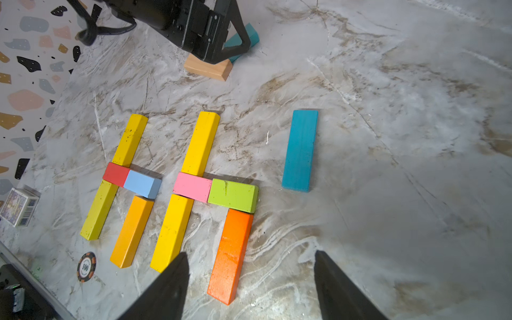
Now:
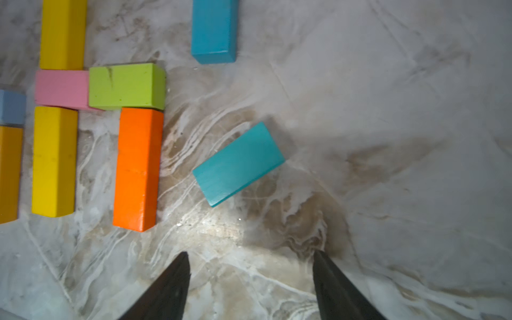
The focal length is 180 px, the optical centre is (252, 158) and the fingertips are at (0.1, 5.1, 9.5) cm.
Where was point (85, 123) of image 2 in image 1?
[196, 208]
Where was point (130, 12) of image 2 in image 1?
[241, 146]
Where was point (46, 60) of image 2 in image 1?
[185, 167]
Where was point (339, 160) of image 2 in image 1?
[388, 285]
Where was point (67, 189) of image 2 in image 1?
[175, 254]
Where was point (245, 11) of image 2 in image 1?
[317, 161]
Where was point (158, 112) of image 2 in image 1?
[251, 215]
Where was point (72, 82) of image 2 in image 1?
[200, 185]
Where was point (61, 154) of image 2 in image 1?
[180, 229]
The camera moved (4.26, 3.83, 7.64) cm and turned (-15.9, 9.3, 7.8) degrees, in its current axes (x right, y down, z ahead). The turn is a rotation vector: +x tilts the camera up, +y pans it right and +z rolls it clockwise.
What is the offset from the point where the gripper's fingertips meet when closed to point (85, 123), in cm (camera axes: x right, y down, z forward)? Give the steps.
In image 1: (196, 208)
Lens distortion: small
With the camera's turn undone = (196, 208) rotated by (15.9, -9.3, -7.8) degrees = (169, 168)
Parallax in x = 169 - 85 = 84 px
Pixels from centre = 169 - 252 = -83 px
Depth = (focal length × move right - pixels from centre × move ahead) / parallax = (180 × 4.26 - (-83) × 7.64) / 84 = (766.8 - (-634.12)) / 84 = 1400.92 / 84 = 16.7 cm
Right of the camera ≈ -15.6 cm
Down from the camera ≈ -3.1 cm
From the fingertips = (right, down, depth) - fingertips = (-15.6, -3.1, 16.7) - (0.1, 5.1, 9.5) = (-15.7, -8.2, 7.2) cm
Would the fingertips close on that exact spot? no
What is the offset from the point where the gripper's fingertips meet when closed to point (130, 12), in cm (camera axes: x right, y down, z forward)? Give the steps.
In image 1: (241, 146)
Lens distortion: small, but non-square pixels can throw off triangulation
Depth ≈ 15.2 cm
Right of the camera ≈ -10.3 cm
Down from the camera ≈ -11.6 cm
From the fingertips = (right, down, depth) - fingertips = (-10.3, -11.6, 15.2) - (0.1, 5.1, 9.5) = (-10.4, -16.7, 5.7) cm
Would the fingertips close on that exact spot? no
